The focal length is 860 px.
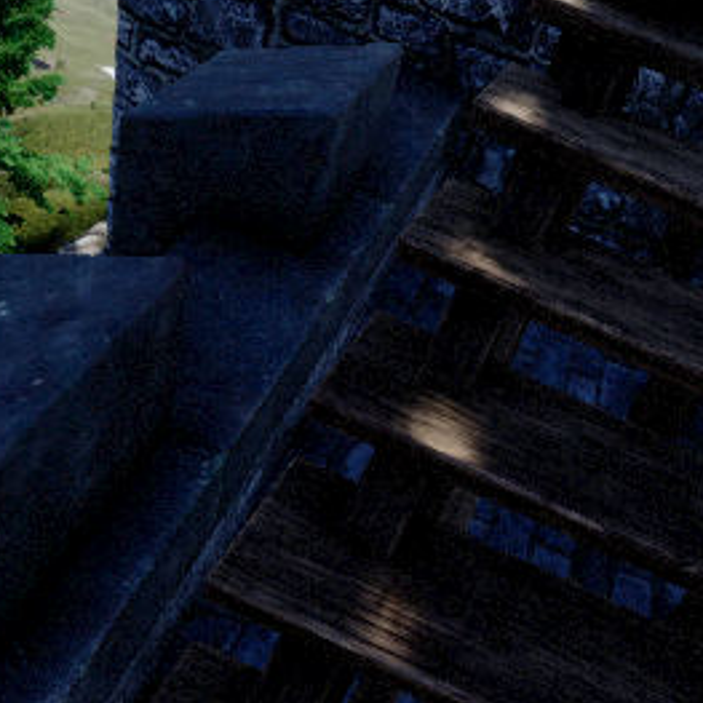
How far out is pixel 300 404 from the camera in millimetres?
5552

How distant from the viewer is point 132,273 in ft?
11.2

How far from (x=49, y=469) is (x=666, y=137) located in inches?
85.8

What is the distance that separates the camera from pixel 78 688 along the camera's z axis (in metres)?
3.23

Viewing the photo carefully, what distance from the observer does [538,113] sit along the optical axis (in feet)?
6.30

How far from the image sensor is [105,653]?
3388mm

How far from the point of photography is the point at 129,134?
207 inches

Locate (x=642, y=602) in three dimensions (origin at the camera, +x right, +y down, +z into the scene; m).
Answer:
(1.85, 1.58, 5.16)

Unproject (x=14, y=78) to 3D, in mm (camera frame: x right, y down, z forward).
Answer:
(-6333, -5328, 17986)

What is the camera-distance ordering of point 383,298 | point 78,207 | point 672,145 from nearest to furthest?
point 672,145 < point 383,298 < point 78,207

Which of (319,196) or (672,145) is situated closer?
(672,145)

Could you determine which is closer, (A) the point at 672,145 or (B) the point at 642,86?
(A) the point at 672,145

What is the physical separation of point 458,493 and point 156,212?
327 cm

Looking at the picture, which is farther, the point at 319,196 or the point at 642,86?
the point at 642,86

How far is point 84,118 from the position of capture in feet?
85.3

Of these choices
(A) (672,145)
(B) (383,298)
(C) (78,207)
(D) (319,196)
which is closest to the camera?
(A) (672,145)

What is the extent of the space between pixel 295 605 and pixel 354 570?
0.13 metres

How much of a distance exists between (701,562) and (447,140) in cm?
659

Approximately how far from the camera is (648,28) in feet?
6.68

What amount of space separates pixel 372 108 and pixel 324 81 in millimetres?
443

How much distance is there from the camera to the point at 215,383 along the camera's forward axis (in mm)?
4408

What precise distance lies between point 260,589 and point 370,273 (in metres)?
4.79

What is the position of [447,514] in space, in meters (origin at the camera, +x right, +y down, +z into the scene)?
(0.34, 0.54, 2.82)
